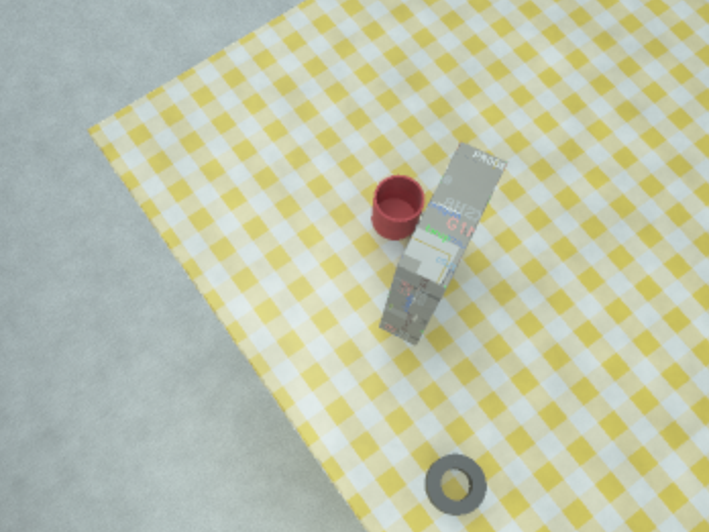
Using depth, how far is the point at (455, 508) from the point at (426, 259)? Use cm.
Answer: 27
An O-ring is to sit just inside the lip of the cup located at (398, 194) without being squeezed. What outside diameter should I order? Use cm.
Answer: 5
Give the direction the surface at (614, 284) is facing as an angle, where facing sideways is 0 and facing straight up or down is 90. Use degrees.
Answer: 90
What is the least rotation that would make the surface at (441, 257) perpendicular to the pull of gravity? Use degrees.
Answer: 0
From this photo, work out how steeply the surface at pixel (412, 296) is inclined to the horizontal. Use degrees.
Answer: 90
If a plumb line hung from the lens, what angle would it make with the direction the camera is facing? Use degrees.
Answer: 20
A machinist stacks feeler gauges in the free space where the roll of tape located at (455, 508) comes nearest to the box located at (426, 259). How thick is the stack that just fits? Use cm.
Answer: 12
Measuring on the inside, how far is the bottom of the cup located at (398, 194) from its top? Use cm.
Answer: 5
